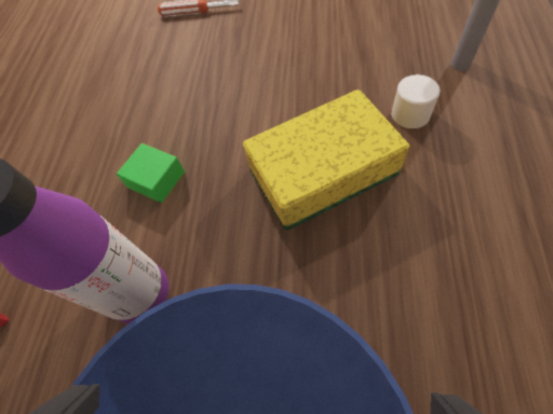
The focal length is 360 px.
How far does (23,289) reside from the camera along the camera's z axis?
10.66 inches

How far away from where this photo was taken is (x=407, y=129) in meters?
0.306

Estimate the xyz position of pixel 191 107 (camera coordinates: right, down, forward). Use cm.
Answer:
(-8.1, -9.5, 34.4)

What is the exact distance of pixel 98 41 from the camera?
40.9 centimetres

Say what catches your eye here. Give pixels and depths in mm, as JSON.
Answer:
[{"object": "bottle", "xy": [73, 251], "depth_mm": 164}, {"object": "screwdriver", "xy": [191, 7], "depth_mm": 405}, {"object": "block", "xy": [151, 173], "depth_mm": 284}, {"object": "sponge", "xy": [324, 157], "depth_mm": 256}, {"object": "cylinder", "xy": [415, 101], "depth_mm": 281}]

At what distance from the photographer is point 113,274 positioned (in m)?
0.192

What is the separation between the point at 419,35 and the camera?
0.361m

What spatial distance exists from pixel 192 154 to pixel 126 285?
0.470ft

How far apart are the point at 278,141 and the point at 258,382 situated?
16.3cm

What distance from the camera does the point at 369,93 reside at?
330mm

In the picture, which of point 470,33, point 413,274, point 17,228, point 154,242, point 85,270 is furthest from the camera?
point 470,33

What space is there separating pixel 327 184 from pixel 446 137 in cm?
12.6

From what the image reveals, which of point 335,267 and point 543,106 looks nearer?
point 335,267

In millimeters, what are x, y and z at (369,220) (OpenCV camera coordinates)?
(70, 10, 270)

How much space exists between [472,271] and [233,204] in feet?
0.586

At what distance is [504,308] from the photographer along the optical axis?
23.1 cm

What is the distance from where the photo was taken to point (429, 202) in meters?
0.272

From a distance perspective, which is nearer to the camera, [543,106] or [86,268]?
[86,268]
